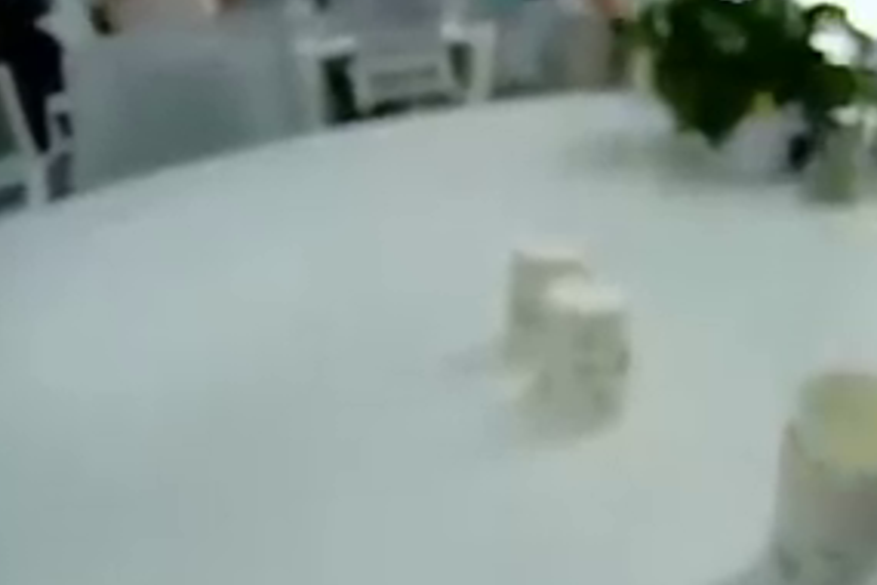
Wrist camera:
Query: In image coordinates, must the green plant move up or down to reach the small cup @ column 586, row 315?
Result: Down
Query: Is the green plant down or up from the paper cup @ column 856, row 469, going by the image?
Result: Up
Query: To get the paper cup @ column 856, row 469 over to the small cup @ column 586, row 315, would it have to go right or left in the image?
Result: Left
